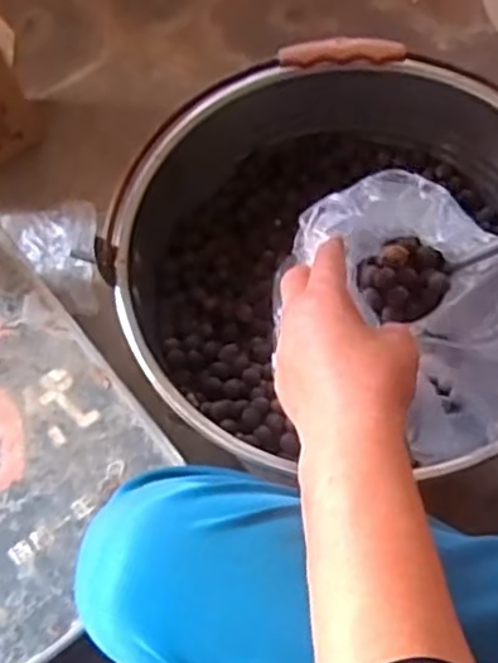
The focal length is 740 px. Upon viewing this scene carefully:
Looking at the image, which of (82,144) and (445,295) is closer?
(445,295)

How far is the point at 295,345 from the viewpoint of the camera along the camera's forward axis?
0.379 m

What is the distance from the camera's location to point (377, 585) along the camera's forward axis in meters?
0.259

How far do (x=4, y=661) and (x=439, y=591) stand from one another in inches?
18.32

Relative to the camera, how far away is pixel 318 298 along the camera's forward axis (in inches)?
15.00

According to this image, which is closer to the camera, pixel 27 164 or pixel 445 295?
pixel 445 295

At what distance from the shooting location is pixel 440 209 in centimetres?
47.2

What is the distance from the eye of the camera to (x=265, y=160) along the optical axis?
0.618 m

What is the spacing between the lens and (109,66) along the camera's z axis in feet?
3.217

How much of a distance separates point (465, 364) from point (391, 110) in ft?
0.835

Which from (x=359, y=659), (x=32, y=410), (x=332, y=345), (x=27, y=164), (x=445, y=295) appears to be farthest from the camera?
(x=27, y=164)

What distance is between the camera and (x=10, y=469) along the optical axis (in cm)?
67.1

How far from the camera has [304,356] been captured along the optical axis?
1.214 feet

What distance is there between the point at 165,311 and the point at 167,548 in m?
0.271

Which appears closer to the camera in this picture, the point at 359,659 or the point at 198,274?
the point at 359,659

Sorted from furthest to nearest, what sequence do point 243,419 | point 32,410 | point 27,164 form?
1. point 27,164
2. point 32,410
3. point 243,419

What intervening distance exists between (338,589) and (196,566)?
74 millimetres

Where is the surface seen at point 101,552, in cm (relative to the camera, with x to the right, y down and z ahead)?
(-6.7, 10.0, 33.0)

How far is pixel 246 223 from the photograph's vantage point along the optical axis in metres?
0.620

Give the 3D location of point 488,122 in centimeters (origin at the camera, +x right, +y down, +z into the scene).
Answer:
(18.0, -15.4, 57.7)

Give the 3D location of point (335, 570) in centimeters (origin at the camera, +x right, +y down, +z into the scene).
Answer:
(3.3, 9.2, 27.5)

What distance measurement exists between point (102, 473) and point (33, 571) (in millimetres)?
103
